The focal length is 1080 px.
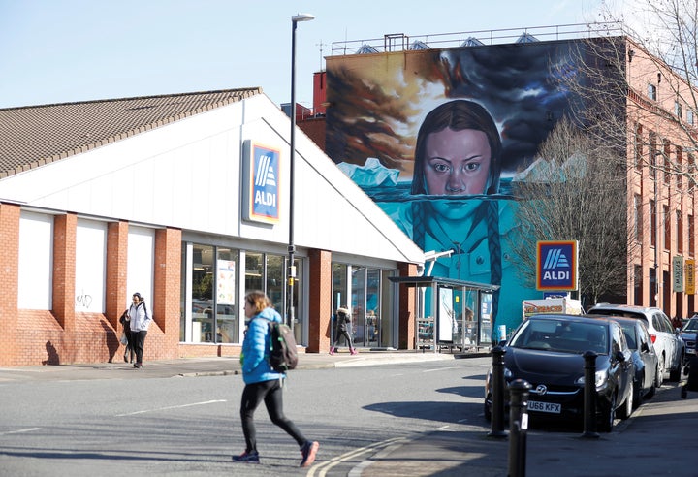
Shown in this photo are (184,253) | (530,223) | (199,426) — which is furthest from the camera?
(530,223)

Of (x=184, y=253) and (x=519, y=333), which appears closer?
(x=519, y=333)

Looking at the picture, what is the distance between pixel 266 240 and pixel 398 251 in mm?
10446

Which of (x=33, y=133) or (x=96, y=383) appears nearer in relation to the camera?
(x=96, y=383)

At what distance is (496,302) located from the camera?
190 ft

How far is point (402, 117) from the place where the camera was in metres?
60.2

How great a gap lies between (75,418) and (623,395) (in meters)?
8.21

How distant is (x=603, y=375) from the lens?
50.2 ft

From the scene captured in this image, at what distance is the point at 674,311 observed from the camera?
221 ft

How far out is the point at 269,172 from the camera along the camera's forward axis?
35625mm

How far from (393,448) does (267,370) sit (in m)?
2.64

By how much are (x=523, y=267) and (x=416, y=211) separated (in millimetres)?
7197

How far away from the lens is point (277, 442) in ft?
42.0

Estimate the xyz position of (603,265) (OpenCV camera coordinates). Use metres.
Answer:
(12.19, 1.28, 51.81)

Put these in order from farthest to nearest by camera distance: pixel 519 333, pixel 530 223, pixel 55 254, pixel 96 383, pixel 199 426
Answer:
pixel 530 223 > pixel 55 254 > pixel 96 383 > pixel 519 333 > pixel 199 426

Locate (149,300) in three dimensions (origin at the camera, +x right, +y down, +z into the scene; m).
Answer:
(-5.74, 1.77, 31.16)

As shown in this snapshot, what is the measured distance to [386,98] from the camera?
6094 centimetres

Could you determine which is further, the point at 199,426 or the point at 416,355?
the point at 416,355

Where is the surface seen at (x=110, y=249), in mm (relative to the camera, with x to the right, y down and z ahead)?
(-6523, 304, 29531)

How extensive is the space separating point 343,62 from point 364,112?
3286 mm

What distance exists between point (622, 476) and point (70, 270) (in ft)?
64.5

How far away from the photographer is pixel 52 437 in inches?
483

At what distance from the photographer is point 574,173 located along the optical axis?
51.8m
